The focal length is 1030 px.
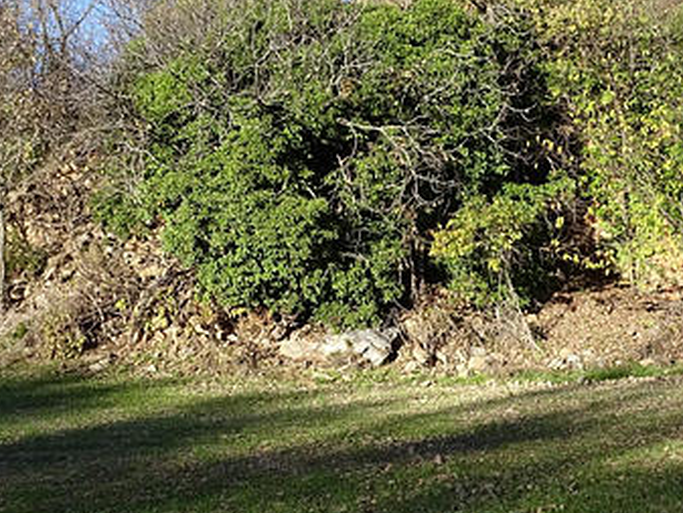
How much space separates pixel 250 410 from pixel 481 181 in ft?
21.3

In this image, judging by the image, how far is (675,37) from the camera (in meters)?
16.7

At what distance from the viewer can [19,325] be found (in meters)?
17.9

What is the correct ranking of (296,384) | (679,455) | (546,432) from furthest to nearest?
1. (296,384)
2. (546,432)
3. (679,455)

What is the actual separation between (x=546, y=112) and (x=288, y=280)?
19.3 feet

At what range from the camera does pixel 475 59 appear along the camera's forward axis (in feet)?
56.1

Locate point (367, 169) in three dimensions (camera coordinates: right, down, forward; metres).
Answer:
(0.43, -1.39, 16.15)

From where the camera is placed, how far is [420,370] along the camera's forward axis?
15591mm

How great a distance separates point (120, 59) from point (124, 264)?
4.00m

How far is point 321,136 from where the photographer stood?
16.4 metres

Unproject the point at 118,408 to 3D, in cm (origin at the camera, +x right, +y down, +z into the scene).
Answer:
(-285, 193, 1363)

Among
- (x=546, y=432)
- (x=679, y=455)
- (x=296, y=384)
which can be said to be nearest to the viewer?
(x=679, y=455)

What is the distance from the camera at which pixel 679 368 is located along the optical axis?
14.2m

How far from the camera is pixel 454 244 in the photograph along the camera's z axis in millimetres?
16372

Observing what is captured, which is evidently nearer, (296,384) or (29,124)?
(296,384)

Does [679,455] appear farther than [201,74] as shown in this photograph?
No

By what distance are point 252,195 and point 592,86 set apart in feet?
20.5

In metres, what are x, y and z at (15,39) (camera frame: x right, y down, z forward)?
(-5.99, -4.01, 19.07)

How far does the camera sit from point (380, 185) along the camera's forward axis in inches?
637

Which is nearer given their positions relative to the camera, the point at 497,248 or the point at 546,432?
the point at 546,432

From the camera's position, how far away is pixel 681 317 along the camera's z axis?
52.2 feet

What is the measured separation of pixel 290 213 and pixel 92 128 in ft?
16.0

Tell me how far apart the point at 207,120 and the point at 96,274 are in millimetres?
3566
